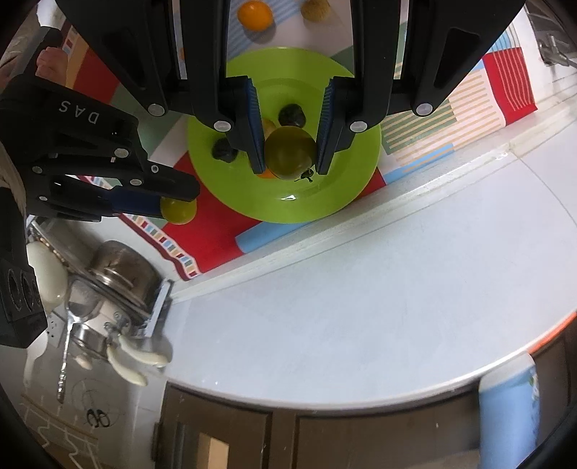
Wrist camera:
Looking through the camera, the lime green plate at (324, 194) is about 0.275 m away.
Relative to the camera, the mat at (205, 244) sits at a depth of 0.375 m.
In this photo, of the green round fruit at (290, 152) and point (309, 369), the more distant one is point (309, 369).
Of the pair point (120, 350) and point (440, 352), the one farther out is point (120, 350).
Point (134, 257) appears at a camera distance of 0.420 m.
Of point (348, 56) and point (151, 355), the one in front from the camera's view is point (348, 56).
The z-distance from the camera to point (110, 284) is 0.341 m.
